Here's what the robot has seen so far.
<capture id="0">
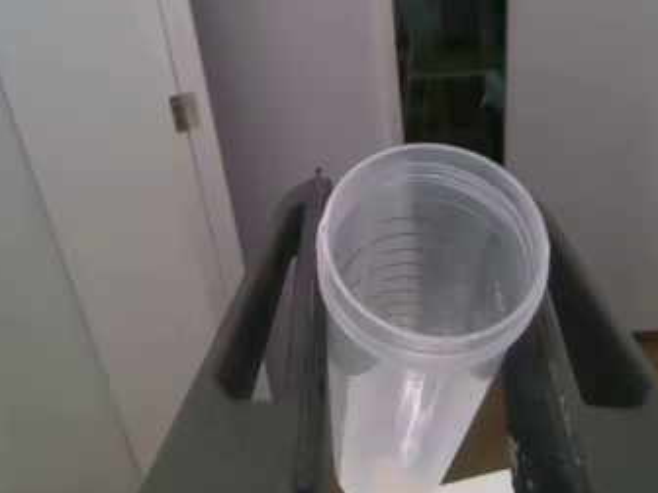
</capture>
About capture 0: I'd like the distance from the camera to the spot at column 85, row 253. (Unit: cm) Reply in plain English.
Judging by eye, the spot at column 85, row 253 is 106 centimetres from the camera.
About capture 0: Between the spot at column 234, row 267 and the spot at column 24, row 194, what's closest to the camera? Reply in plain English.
Comparing how far the spot at column 234, row 267 and the spot at column 24, row 194 are from the camera, the nearer is the spot at column 234, row 267.
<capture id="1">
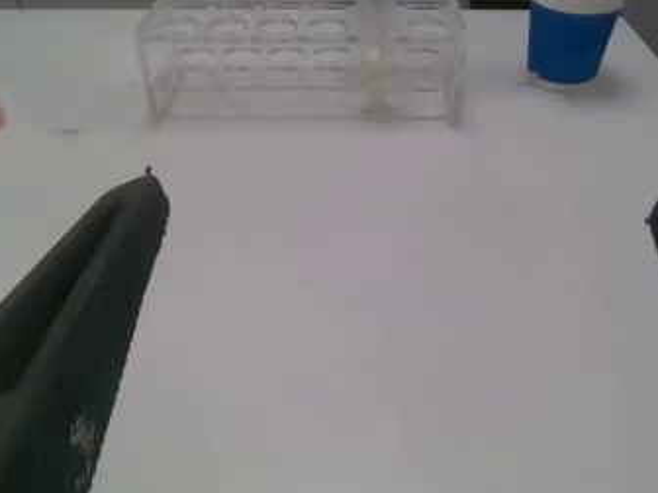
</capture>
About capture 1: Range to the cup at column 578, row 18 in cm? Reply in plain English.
The distance from the camera to the cup at column 578, row 18 is 47 centimetres.
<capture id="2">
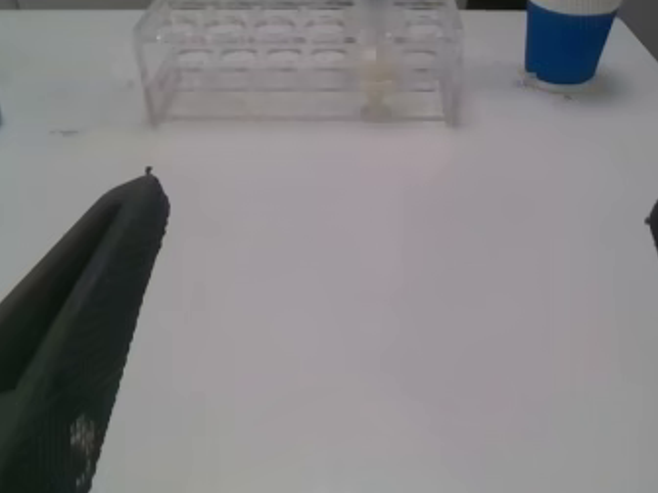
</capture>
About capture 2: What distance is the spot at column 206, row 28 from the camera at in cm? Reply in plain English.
From where the picture was taken, the spot at column 206, row 28 is about 50 centimetres away.
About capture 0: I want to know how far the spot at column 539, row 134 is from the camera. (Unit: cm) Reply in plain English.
The spot at column 539, row 134 sits 130 centimetres from the camera.
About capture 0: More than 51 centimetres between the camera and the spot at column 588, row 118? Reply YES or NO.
YES
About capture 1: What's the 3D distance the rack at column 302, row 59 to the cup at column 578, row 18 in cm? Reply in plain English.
The 3D distance between the rack at column 302, row 59 and the cup at column 578, row 18 comes to 22 centimetres.
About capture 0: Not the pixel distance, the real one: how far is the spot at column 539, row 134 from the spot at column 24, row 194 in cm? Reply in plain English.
From the spot at column 539, row 134 to the spot at column 24, row 194 it is 97 centimetres.
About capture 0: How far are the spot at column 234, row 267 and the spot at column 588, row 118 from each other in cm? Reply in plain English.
The Euclidean distance from the spot at column 234, row 267 to the spot at column 588, row 118 measures 84 centimetres.
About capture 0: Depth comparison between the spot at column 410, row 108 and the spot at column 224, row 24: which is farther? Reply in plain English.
Between the spot at column 224, row 24 and the spot at column 410, row 108, the one that lies farther from the camera is the spot at column 410, row 108.
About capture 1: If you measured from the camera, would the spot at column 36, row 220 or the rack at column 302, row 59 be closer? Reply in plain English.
Measured from the camera, the closer of the spot at column 36, row 220 and the rack at column 302, row 59 is the spot at column 36, row 220.
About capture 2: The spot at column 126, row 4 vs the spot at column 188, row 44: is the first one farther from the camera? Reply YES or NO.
YES
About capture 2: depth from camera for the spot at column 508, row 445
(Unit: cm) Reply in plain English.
The range from the camera to the spot at column 508, row 445 is 28 centimetres.
